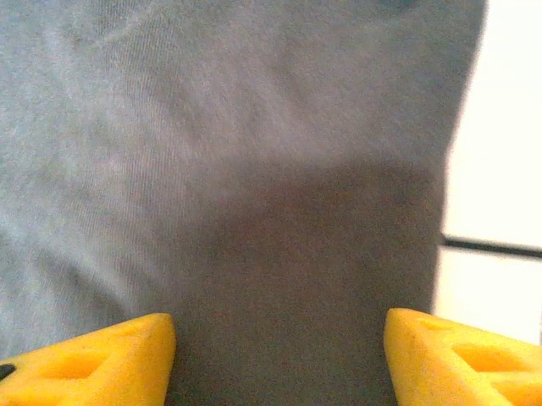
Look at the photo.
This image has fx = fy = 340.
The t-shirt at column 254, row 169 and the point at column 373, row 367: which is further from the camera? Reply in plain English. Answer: The t-shirt at column 254, row 169, I'd say.
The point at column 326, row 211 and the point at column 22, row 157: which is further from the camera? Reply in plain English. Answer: The point at column 22, row 157, I'd say.
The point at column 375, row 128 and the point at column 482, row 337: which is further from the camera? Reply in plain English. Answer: The point at column 375, row 128, I'd say.
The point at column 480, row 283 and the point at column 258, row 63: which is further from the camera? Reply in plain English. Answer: The point at column 258, row 63, I'd say.
